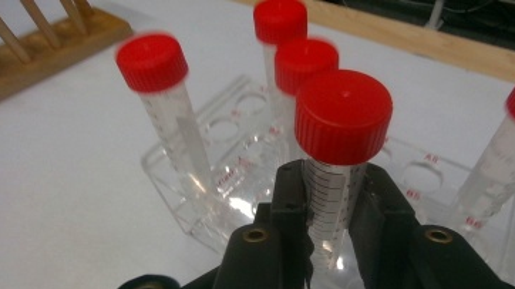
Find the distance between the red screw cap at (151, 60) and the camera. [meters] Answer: 0.096 m
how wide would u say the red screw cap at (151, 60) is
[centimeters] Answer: 2.0 cm
